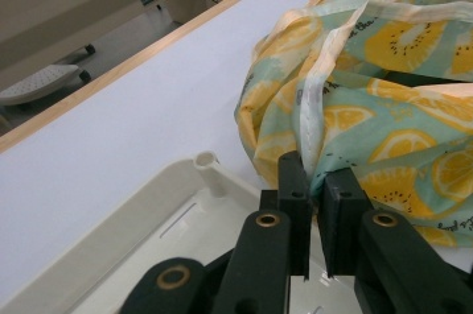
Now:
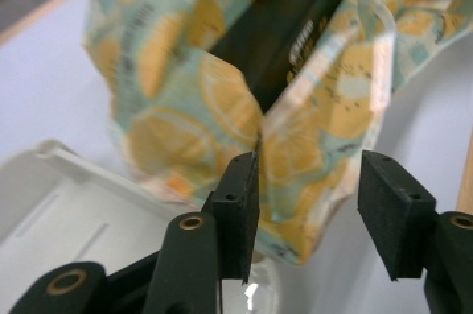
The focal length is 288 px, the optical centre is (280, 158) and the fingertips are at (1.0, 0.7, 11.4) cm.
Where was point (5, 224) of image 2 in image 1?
[152, 223]
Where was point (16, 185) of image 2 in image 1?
[169, 188]
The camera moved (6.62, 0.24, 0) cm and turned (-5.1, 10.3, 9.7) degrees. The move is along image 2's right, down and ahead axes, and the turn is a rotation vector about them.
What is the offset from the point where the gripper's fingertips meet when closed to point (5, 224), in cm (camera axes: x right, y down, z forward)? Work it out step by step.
In image 1: (152, 223)
Lens distortion: small
Without the rotation = (152, 223) rotated by (5.1, -10.3, -9.7) degrees = (100, 228)
Parallax in x = 100 − 5 = 95 px
Pixels from centre = 100 − 280 = -180 px
Depth = (focal length × move right − pixels from centre × move ahead) ÷ parallax = (288 × 6.62 − (-180) × 0) ÷ 95 = (1906.56 − 0) ÷ 95 = 1906.56 ÷ 95 = 20.1 cm
Right of the camera ≈ -19.4 cm
Down from the camera ≈ 4.7 cm
From the fingertips = (right, down, depth) − fingertips = (-19.4, 4.7, 20.1) − (1.0, 0.7, 11.4) = (-20.4, 4.0, 8.7) cm
Is that point where the fingertips would close? no
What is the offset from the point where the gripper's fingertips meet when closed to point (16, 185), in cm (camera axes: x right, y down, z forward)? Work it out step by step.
In image 1: (169, 188)
Lens distortion: small
Without the rotation = (169, 188) rotated by (5.1, -10.3, -9.7) degrees = (111, 188)
Parallax in x = 111 − 16 = 95 px
Pixels from centre = 111 − 280 = -169 px
Depth = (focal length × move right − pixels from centre × move ahead) ÷ parallax = (288 × 6.62 − (-169) × 0) ÷ 95 = (1906.56 − 0) ÷ 95 = 1906.56 ÷ 95 = 20.1 cm
Right of the camera ≈ -18.6 cm
Down from the camera ≈ 1.9 cm
From the fingertips = (right, down, depth) − fingertips = (-18.6, 1.9, 20.1) − (1.0, 0.7, 11.4) = (-19.6, 1.2, 8.7) cm
Is that point where the fingertips would close? no
